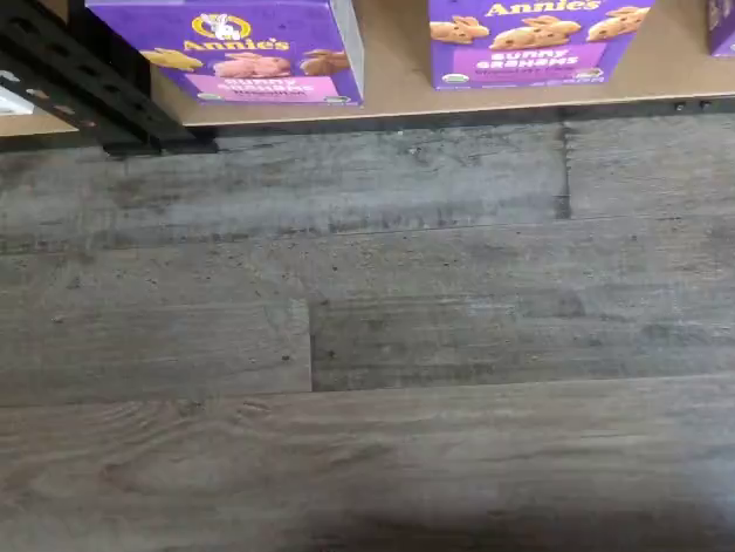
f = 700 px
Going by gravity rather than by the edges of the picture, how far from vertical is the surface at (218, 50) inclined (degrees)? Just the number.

3

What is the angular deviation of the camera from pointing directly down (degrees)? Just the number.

9

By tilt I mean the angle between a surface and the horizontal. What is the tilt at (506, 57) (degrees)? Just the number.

89

